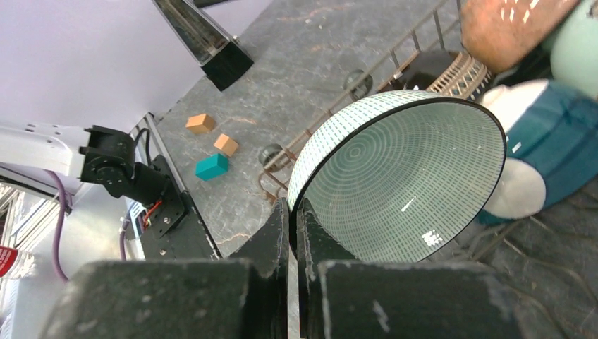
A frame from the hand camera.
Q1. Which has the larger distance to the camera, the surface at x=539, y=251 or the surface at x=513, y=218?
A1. surface at x=539, y=251

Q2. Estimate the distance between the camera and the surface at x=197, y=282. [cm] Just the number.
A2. 3.3

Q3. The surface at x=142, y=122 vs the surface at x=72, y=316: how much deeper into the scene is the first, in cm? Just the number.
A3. 73.7

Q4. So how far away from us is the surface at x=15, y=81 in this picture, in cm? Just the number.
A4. 61.3

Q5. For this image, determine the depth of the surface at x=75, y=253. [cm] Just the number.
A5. 62.2

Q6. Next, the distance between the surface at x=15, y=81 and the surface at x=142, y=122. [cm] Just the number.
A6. 24.3

